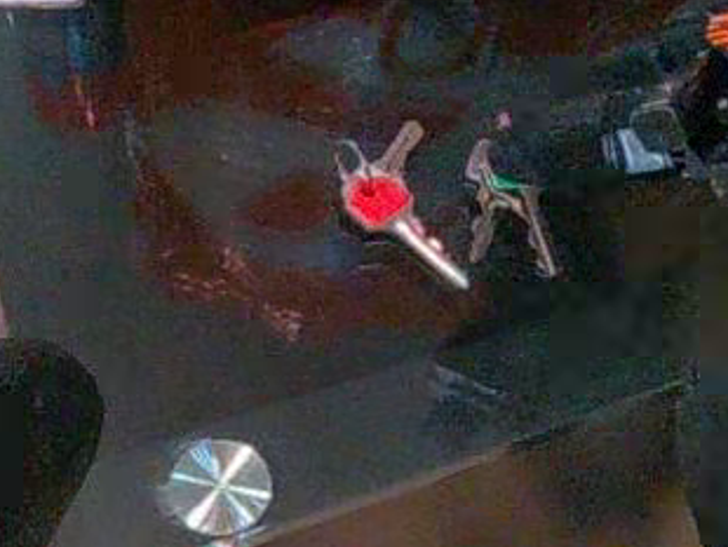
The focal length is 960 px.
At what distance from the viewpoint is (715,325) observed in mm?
308

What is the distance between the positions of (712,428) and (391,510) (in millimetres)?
190

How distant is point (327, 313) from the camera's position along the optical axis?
30.0 cm

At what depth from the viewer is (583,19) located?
385 millimetres

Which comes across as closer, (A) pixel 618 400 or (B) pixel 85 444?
(B) pixel 85 444

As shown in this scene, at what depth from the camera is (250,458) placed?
270 mm

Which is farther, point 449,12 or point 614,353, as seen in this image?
point 449,12

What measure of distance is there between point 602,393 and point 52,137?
8.05 inches

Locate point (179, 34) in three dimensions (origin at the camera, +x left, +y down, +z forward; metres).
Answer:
(0.071, -0.091, 0.366)

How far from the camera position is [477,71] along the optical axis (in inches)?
14.33

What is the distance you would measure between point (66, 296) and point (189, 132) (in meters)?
0.08

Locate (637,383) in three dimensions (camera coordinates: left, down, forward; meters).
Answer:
(-0.082, 0.034, 0.295)

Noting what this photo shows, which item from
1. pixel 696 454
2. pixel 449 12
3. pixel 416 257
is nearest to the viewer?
pixel 696 454

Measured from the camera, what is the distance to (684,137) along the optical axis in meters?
0.25

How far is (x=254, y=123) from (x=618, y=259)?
0.13 meters

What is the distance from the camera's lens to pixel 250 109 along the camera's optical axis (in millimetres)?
347

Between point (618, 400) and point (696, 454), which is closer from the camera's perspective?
point (696, 454)

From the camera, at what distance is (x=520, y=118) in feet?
1.15

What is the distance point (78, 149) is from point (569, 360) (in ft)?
0.59

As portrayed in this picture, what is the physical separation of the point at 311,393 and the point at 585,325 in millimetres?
90

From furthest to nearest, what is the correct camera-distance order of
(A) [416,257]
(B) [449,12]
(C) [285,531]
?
1. (B) [449,12]
2. (A) [416,257]
3. (C) [285,531]

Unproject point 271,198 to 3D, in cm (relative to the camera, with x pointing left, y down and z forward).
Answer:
(3.2, -2.5, 32.4)

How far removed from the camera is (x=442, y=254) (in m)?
0.31
